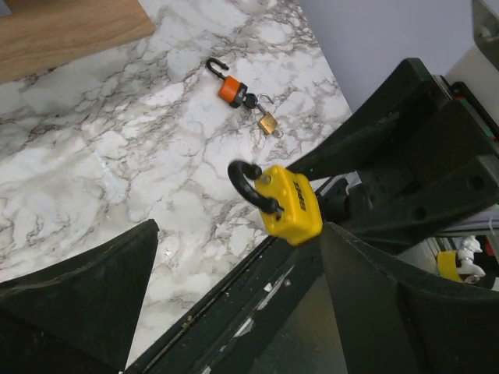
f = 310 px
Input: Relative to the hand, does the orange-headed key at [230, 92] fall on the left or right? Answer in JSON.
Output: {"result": "left"}
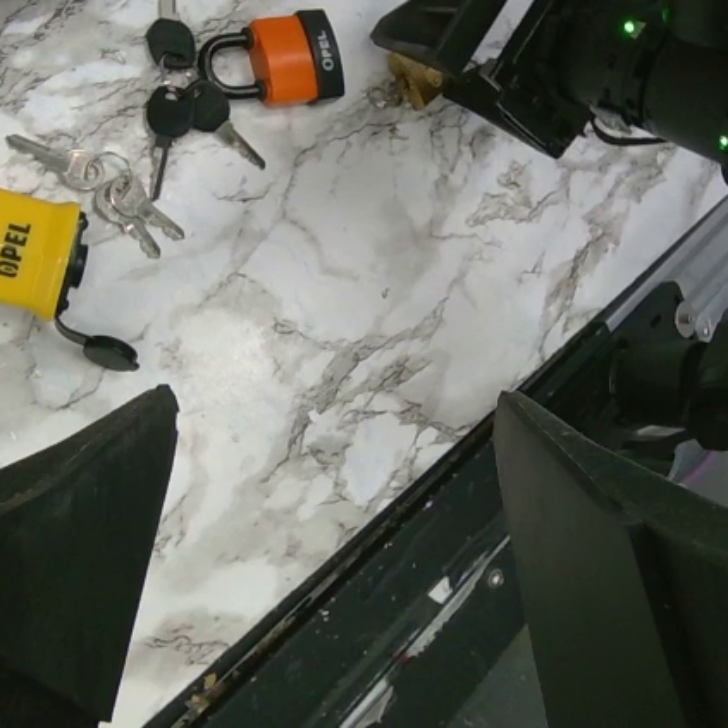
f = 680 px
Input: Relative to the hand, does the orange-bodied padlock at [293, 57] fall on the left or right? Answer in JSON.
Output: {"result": "left"}
